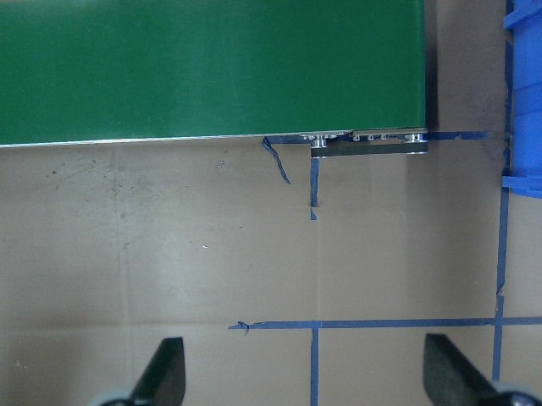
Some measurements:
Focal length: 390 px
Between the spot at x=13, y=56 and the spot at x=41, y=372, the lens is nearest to the spot at x=13, y=56.
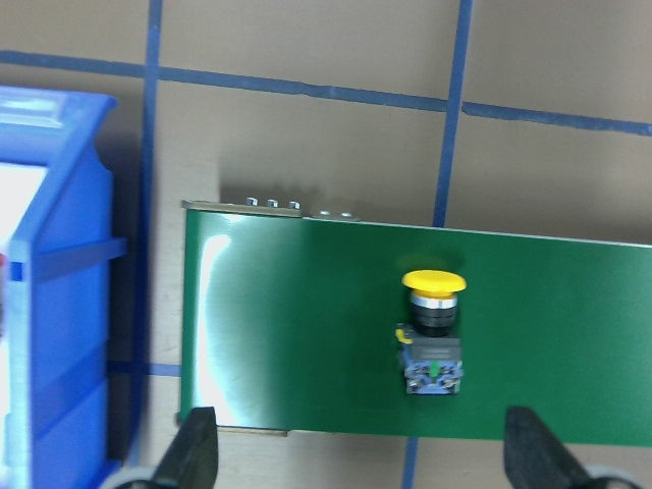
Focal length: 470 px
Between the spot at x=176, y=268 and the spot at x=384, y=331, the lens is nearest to the spot at x=384, y=331.
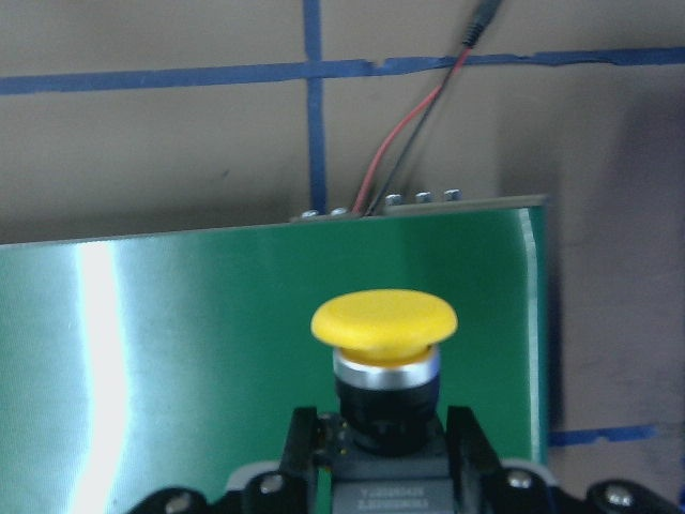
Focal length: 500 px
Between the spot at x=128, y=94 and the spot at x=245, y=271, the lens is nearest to the spot at x=245, y=271.
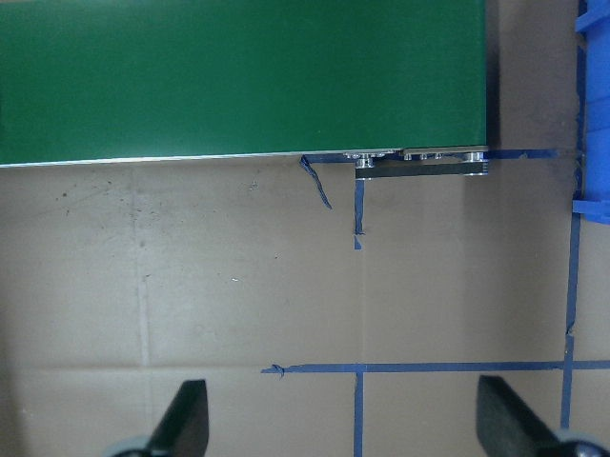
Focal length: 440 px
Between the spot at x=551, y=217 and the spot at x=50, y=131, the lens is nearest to the spot at x=50, y=131.
